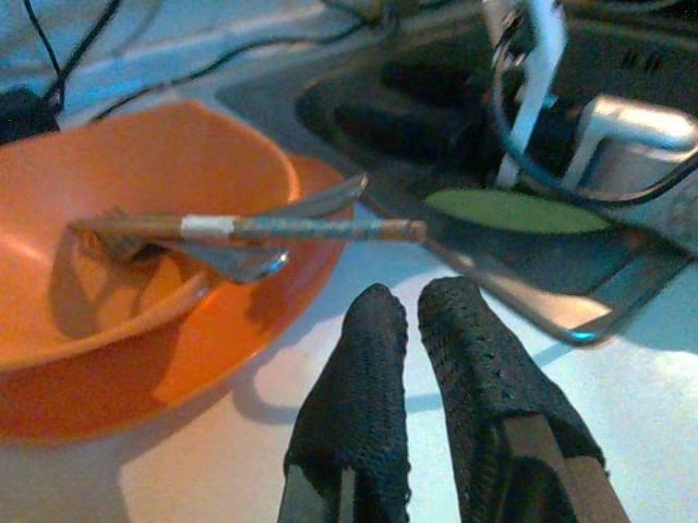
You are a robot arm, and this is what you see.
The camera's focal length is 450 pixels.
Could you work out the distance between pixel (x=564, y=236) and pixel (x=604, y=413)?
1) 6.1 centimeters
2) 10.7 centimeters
2)
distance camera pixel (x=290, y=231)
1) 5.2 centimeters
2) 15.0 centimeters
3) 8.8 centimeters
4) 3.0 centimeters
2)
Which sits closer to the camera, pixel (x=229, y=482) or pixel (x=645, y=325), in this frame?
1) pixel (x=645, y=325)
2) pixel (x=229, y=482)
2)
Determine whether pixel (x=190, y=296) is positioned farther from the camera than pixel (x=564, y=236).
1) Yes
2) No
2)
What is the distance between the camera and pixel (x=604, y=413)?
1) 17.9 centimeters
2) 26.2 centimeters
1)
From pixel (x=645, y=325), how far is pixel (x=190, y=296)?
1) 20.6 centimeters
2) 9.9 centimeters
1)
